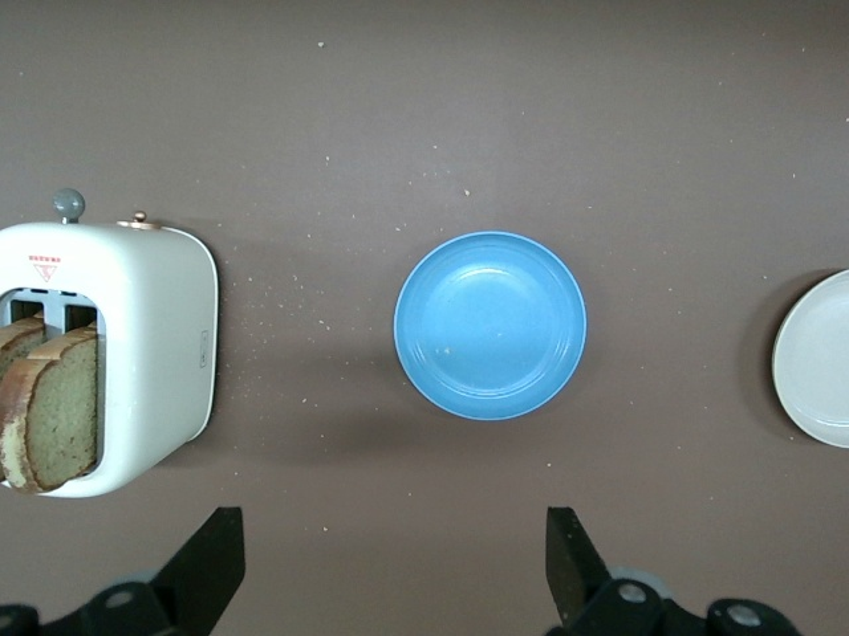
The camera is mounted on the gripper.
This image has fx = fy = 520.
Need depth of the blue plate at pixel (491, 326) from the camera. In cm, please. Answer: roughly 54.8 centimetres
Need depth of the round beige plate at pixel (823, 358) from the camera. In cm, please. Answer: roughly 55.4 centimetres
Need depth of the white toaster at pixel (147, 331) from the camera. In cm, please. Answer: roughly 41.1 centimetres
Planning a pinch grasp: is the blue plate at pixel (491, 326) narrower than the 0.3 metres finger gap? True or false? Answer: true
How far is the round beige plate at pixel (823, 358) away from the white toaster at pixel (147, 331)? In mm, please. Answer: roughly 671 millimetres
